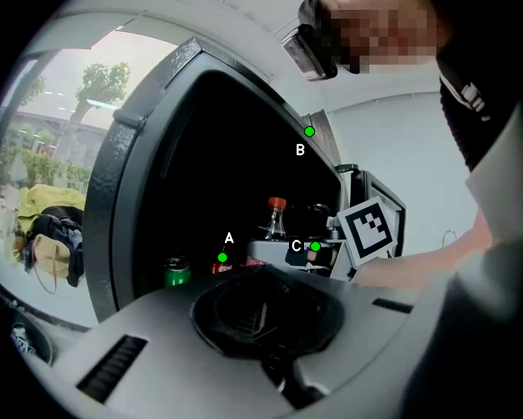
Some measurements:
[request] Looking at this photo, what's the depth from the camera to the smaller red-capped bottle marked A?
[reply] Around 30.3 centimetres
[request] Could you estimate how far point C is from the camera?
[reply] Around 15.5 centimetres
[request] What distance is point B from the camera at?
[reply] Around 15.8 centimetres
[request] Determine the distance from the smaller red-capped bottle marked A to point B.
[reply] Around 33.3 centimetres
